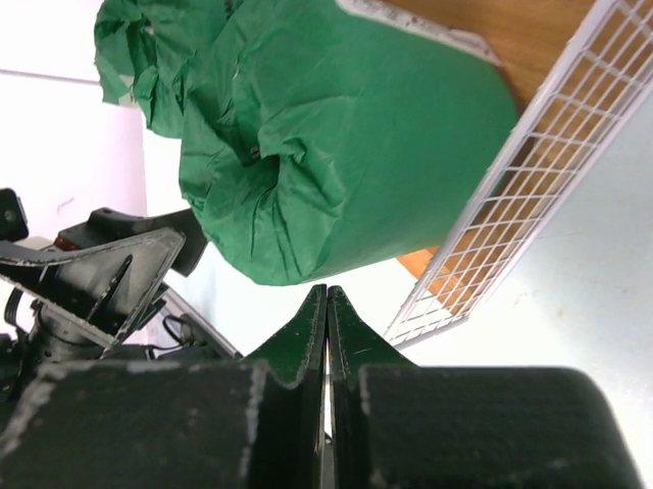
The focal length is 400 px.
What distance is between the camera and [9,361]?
0.939 feet

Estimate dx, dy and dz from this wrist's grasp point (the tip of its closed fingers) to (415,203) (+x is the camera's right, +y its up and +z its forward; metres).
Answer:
(0.027, 0.030, -0.011)

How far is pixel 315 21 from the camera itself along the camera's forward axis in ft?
0.370

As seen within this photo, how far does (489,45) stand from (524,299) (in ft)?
0.419

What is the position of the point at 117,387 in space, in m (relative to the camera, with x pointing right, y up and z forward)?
(-0.019, -0.013, 0.034)

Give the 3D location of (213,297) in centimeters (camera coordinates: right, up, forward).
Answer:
(-16.1, -7.3, 52.3)

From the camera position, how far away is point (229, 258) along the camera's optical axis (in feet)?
0.529

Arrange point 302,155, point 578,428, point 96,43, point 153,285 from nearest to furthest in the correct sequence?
point 578,428 → point 302,155 → point 96,43 → point 153,285

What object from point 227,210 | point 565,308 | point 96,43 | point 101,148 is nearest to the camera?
point 227,210

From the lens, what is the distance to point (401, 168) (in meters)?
0.125

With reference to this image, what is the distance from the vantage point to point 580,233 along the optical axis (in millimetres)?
179

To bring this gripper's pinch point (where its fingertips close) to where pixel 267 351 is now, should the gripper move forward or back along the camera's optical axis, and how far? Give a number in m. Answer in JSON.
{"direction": "back", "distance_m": 0.066}

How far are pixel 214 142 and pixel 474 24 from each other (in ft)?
0.480

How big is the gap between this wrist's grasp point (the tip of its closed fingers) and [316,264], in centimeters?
2.2

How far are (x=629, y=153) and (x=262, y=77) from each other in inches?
5.65

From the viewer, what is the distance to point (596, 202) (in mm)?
173

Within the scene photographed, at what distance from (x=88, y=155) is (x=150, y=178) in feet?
0.307

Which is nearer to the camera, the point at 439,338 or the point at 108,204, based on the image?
the point at 439,338

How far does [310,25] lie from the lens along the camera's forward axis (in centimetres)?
11.3

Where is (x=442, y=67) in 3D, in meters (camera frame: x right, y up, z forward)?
(0.033, 0.056, 0.132)

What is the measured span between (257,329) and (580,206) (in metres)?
0.346

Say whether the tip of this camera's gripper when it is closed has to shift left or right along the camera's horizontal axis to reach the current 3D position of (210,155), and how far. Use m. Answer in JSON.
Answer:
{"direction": "left", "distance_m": 0.049}

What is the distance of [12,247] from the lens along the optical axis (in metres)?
0.267

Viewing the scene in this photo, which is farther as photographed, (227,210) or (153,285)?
(153,285)

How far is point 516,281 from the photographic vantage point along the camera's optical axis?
0.205 meters

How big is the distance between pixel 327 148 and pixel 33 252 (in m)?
0.254

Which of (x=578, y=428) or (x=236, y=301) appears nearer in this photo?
(x=578, y=428)
